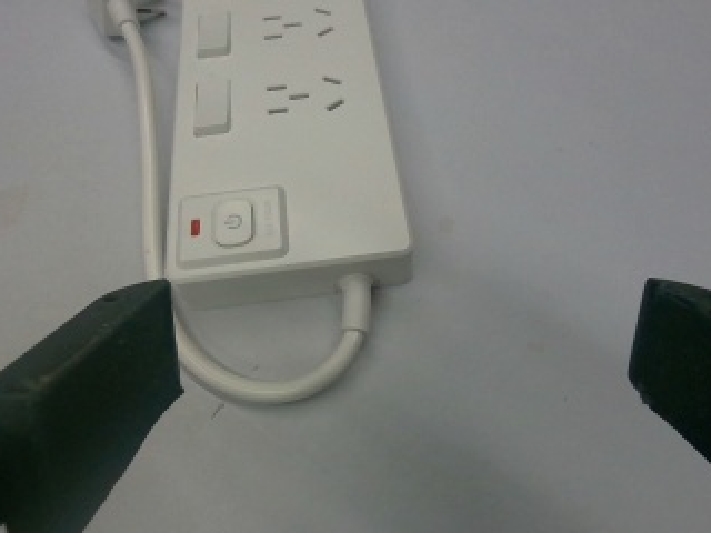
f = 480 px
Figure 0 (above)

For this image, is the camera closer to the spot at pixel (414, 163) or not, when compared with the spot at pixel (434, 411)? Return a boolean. false
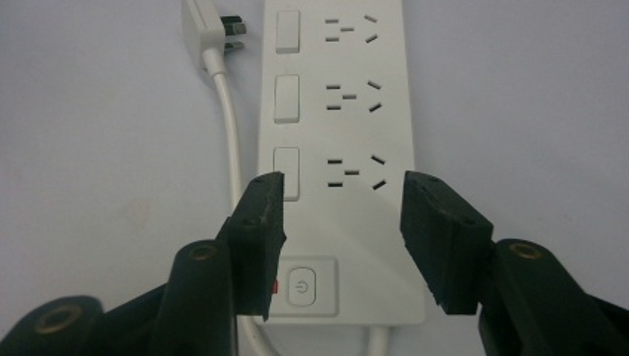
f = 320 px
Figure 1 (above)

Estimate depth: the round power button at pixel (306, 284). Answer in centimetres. 16.1
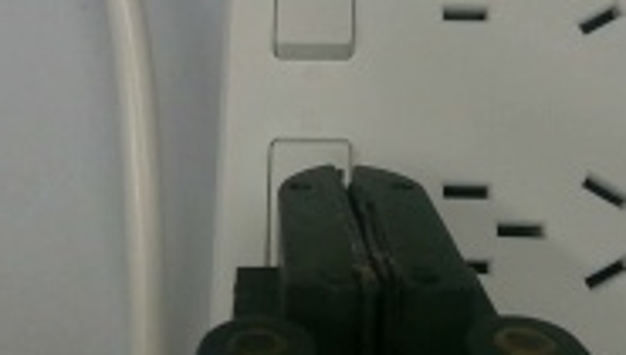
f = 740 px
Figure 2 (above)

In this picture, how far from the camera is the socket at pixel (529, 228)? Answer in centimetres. 12.6
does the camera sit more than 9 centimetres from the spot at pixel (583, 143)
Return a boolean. true
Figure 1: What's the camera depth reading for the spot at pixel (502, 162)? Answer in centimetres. 19.4
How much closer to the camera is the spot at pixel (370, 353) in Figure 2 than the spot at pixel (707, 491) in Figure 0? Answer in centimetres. 7.7
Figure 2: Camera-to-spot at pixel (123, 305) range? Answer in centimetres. 14.9
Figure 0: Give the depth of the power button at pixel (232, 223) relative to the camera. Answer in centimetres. 16.9
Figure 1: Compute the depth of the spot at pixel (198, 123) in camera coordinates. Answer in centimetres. 21.3
